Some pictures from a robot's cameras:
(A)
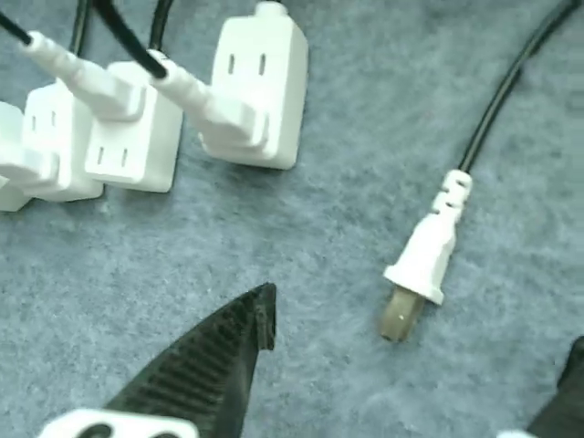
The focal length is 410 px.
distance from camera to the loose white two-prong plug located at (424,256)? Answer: From the viewpoint of this photo, the loose white two-prong plug located at (424,256) is 0.115 metres away.
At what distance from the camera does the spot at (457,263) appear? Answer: From where the picture was taken, the spot at (457,263) is about 0.129 metres away.
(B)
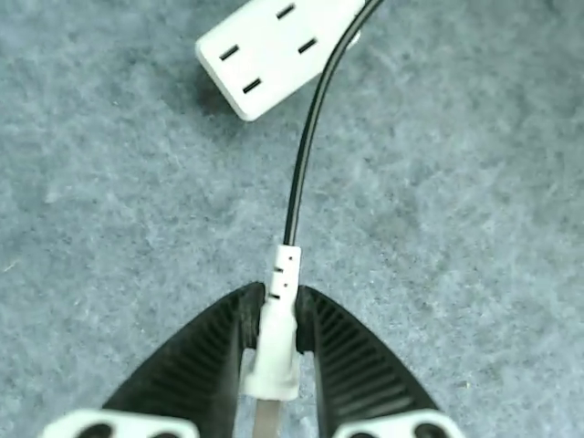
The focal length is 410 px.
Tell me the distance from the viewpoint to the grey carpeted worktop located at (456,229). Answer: The range from the camera to the grey carpeted worktop located at (456,229) is 0.173 metres.
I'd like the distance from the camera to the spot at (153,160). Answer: From the viewpoint of this photo, the spot at (153,160) is 0.154 metres away.
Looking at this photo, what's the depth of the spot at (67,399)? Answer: Measured from the camera, the spot at (67,399) is 0.171 metres away.
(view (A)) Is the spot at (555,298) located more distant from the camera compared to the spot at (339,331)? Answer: No.
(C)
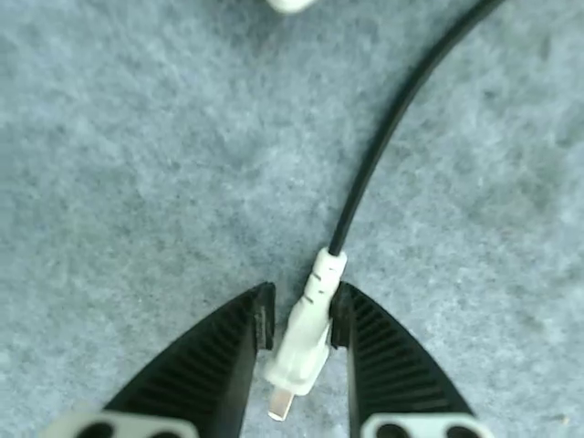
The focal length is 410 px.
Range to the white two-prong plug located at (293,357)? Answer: From the lens, the white two-prong plug located at (293,357) is about 0.121 metres away.
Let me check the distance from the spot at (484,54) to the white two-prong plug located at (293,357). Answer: The vector from the spot at (484,54) to the white two-prong plug located at (293,357) has a length of 0.093 metres.
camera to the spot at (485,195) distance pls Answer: In this image, the depth of the spot at (485,195) is roughly 0.106 metres.
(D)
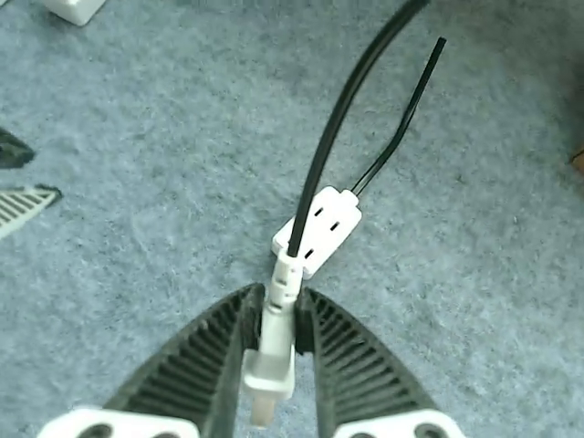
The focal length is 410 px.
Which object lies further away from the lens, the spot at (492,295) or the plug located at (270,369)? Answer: In terms of distance to the camera, between the spot at (492,295) and the plug located at (270,369) the larger belongs to the spot at (492,295).
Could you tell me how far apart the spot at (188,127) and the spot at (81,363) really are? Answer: In the real scene, the spot at (188,127) and the spot at (81,363) are separated by 0.146 metres, point to point.
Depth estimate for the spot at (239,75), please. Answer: The distance from the camera to the spot at (239,75) is 0.277 metres.
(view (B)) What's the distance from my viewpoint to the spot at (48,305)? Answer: The camera depth at the spot at (48,305) is 0.162 metres.
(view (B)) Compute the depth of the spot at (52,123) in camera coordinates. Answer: The photo places the spot at (52,123) at a depth of 0.148 metres.
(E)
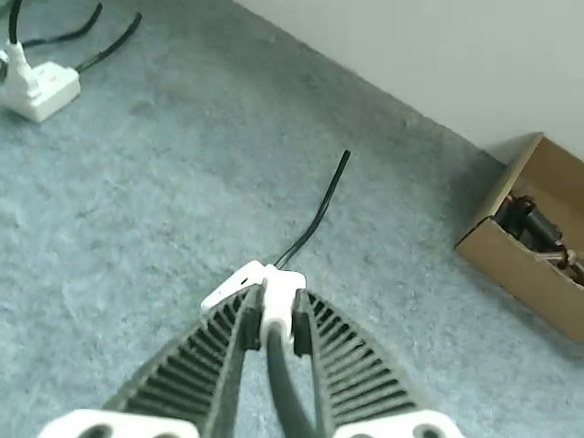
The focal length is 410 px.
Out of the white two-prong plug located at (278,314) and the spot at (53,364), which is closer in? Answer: Of the white two-prong plug located at (278,314) and the spot at (53,364), the shallower in depth is the white two-prong plug located at (278,314).
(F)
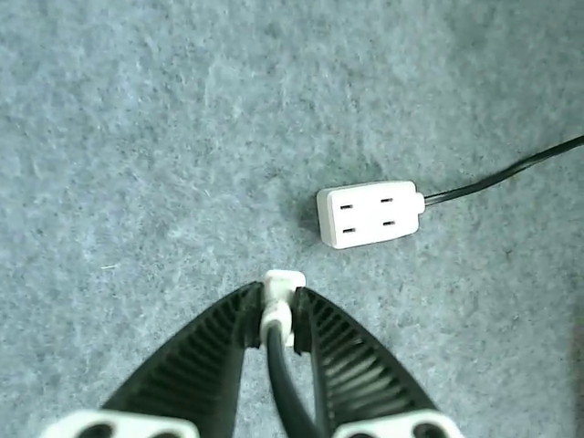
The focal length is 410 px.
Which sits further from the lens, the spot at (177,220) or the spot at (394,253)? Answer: Ranking the spot at (394,253) and the spot at (177,220) by depth, the farther comes out as the spot at (394,253).
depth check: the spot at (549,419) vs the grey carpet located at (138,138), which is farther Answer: Checking the spot at (549,419) against the grey carpet located at (138,138), the farther from the camera turns out to be the spot at (549,419).
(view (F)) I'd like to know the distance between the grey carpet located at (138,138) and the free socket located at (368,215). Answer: The 3D distance between the grey carpet located at (138,138) and the free socket located at (368,215) comes to 0.115 metres.
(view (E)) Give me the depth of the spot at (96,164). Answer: From where the picture was taken, the spot at (96,164) is about 0.304 metres away.
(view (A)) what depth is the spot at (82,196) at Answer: The spot at (82,196) has a depth from the camera of 0.180 metres.
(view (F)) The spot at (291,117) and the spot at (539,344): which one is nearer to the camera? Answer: Between the spot at (291,117) and the spot at (539,344), the one closer to the camera is the spot at (291,117).
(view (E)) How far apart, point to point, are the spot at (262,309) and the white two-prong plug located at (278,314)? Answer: The segment joining the spot at (262,309) and the white two-prong plug located at (278,314) has a length of 0.007 metres.
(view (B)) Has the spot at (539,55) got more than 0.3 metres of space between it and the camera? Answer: No.
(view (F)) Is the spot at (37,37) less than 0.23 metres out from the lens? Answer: Yes.
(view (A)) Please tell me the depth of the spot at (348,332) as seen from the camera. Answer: The z-distance from the camera to the spot at (348,332) is 0.140 metres.
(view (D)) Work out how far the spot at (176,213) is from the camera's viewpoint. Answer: The camera is separated from the spot at (176,213) by 0.242 metres.
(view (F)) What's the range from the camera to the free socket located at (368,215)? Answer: In camera coordinates, the free socket located at (368,215) has a depth of 0.205 metres.
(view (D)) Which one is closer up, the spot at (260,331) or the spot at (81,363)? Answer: Between the spot at (81,363) and the spot at (260,331), the nearer to the camera turns out to be the spot at (260,331).
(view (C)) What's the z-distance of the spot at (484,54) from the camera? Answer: From where the picture was taken, the spot at (484,54) is about 0.092 metres away.
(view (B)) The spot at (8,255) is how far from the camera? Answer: As far as I can tell, the spot at (8,255) is 0.156 metres from the camera.
